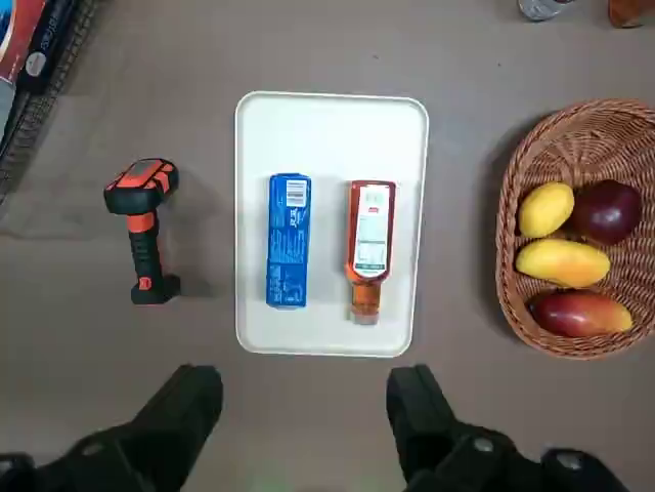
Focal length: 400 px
(1) In the real world, how long is the white tray @ <333, 138>? A rough figure will do.
Solution: 38 centimeters.
(2) In this image, is the white tray @ <333, 138> narrower than 13 centimeters?
Solution: No.
(3) Estimate the camera's range to the barcode scanner @ <135, 194>. A rough figure will do.
Solution: 48 centimeters.
